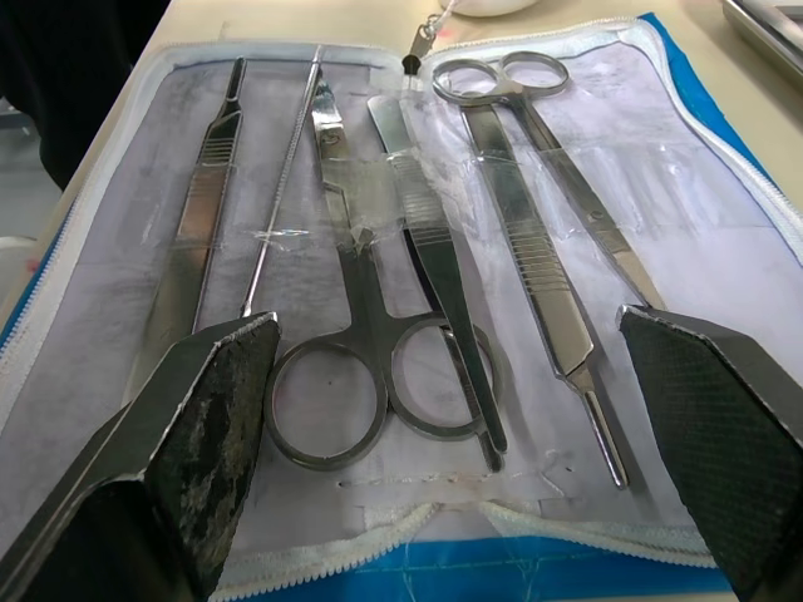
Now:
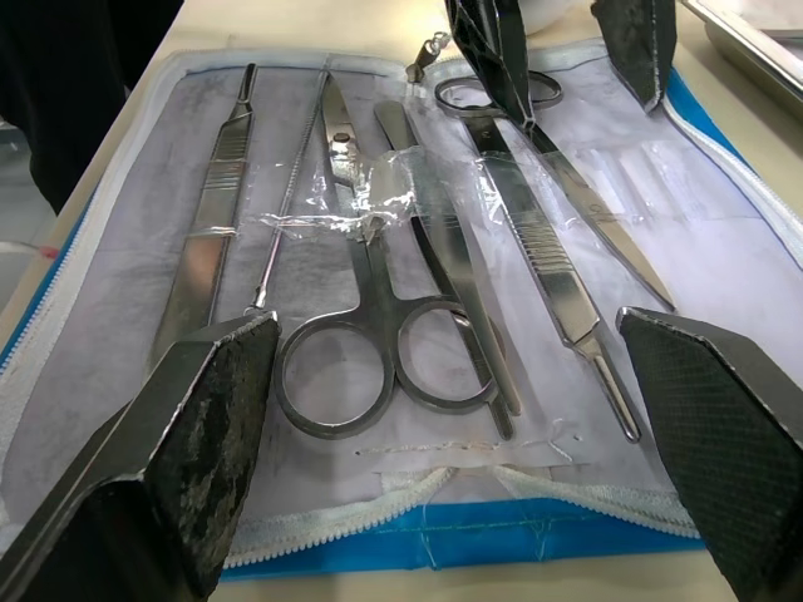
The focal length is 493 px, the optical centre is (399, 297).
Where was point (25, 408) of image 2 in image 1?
out of view
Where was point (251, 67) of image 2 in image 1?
[240, 60]
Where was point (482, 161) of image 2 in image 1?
[480, 160]
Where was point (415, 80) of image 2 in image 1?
[412, 72]
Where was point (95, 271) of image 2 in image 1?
[75, 287]
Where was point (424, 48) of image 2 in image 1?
[419, 33]
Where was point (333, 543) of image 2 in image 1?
[309, 584]
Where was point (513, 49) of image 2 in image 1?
moved
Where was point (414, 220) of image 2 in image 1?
[405, 231]
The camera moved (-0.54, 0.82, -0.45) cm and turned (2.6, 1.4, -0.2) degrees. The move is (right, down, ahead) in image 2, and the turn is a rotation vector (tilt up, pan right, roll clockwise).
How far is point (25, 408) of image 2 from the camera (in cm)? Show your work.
Same point in image 1: out of view, so can't triangulate
Depth: about 8.8 cm
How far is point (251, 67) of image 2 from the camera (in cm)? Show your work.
Same point in image 1: (240, 60)
Lens distortion: small
With the camera's turn undone = (240, 60) rotated by (-2.6, -1.4, 0.2) degrees = (231, 85)
Parallax in x = 231 - 251 = -20 px
Pixels from centre = 231 - 399 = -168 px
Depth = (focal length * move right - pixels from centre * move ahead) / parallax = (493 * (-0.54) - (-168) * (-0.45)) / (-20) = (-266.22 - 75.6) / (-20) = -341.82 / (-20) = 17.1 cm
